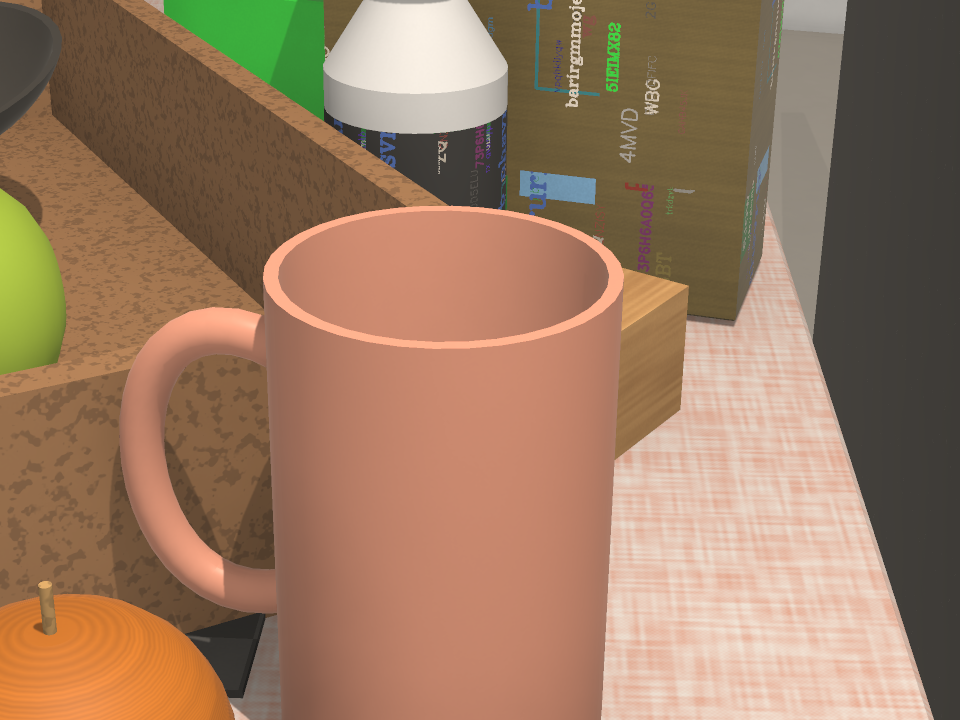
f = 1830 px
How far is pixel [670, 279] from the mug @ [416, 463]?
Looks like 10.6 inches.
How far is pixel [322, 636] from pixel [366, 456]?
Looks like 1.9 inches.
How far is pixel [737, 69] from pixel [169, 27]?
Looks like 8.2 inches.
How far is pixel [52, 351] from pixel [188, 229]?
Looks like 6.1 inches.
Please verify whether the lens is less than 30 inches from the mug @ [416, 463]. Reply YES or NO.
YES
Which of pixel [188, 229] and pixel [737, 69] is the camera farther from?
Looks like pixel [188, 229].
